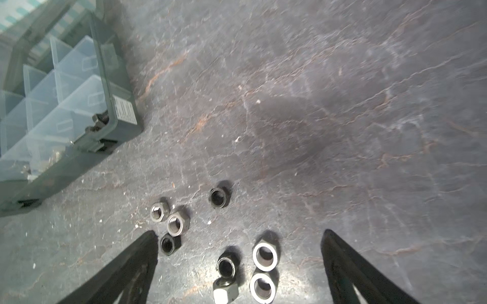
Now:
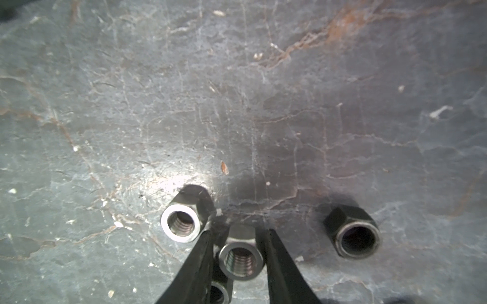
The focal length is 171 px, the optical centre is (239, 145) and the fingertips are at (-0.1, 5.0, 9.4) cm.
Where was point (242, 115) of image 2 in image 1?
[176, 162]
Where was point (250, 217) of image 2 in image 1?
[185, 205]
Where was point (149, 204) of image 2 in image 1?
[147, 211]
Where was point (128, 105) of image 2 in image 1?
[141, 170]
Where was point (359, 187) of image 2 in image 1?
[222, 177]
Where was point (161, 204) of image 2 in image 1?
[151, 209]
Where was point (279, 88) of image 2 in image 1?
[186, 148]
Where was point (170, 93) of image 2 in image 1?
[154, 161]
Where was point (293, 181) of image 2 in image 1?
[198, 182]
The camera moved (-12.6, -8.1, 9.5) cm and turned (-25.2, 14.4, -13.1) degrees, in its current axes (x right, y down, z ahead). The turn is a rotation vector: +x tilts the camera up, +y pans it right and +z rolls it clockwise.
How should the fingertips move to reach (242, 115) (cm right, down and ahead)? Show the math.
Match in image 1: (176, 162)
Lens distortion: small
Corrected for the turn = (176, 162) rotated by (25.2, -14.4, 13.1) degrees = (120, 56)
Disparity in x = 120 - 242 = -122 px
Pixels from centre = 120 - 239 = -119 px
Depth = (focal length * move right - pixels from centre * move ahead) / disparity = (171 * (-12.6) - (-119) * 9.5) / (-122) = (-2154.6 - (-1130.5)) / (-122) = -1024.1 / (-122) = 8.4 cm
Right of the camera = (x - centre x) * depth / focal length = (242 - 239) * 8.4 / 171 = 0.1 cm
Down from the camera = (y - centre y) * depth / focal length = (115 - 145) * 8.4 / 171 = -1.5 cm
Offset = (right, down, depth) - fingertips = (0.1, -1.5, 8.4) - (-0.1, 5.0, 9.4) = (0.2, -6.5, -1.0) cm
Between the fingers? no
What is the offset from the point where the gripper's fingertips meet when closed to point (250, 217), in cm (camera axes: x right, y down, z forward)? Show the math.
Match in image 1: (185, 205)
Lens distortion: small
Corrected for the turn = (185, 205) rotated by (25.2, -14.4, 13.1) degrees = (131, 110)
Disparity in x = 131 - 250 = -119 px
Pixels from centre = 131 - 239 = -108 px
Depth = (focal length * move right - pixels from centre * move ahead) / disparity = (171 * (-12.6) - (-108) * 9.5) / (-119) = (-2154.6 - (-1026)) / (-119) = -1128.6 / (-119) = 9.5 cm
Right of the camera: about 0.6 cm
Down from the camera: about 3.7 cm
Offset = (right, down, depth) - fingertips = (0.6, 3.7, 9.5) - (-0.1, 5.0, 9.4) = (0.7, -1.3, 0.1) cm
Between the fingers? maybe
